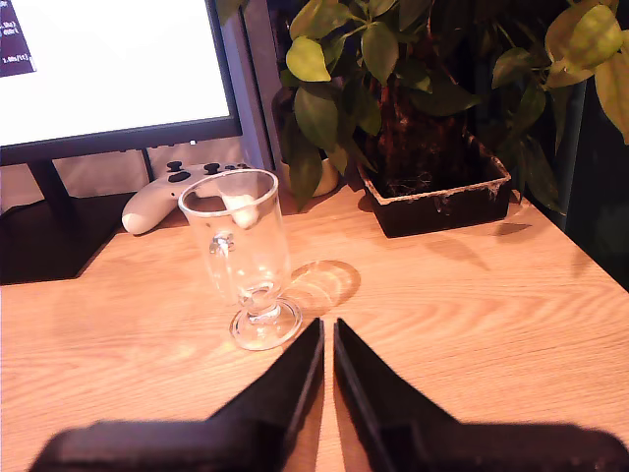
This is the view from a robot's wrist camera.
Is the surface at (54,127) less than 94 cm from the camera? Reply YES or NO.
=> YES
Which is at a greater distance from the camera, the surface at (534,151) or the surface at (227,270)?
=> surface at (534,151)
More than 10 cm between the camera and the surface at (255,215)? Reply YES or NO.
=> YES
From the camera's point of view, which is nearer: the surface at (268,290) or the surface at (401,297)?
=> surface at (268,290)
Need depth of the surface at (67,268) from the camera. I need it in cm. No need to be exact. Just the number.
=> 45
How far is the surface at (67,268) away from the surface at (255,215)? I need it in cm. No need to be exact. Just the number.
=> 28
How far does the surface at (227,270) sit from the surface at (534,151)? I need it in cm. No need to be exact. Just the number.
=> 34
